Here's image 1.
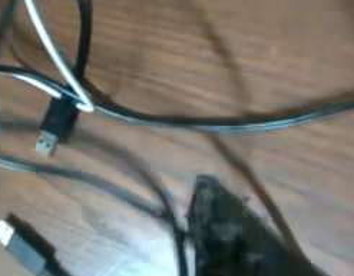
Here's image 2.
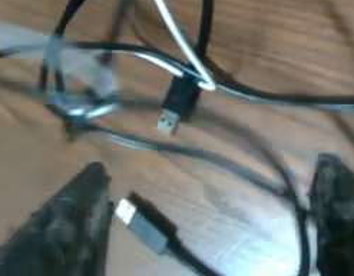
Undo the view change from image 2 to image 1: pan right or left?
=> left
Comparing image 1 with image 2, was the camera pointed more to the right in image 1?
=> yes
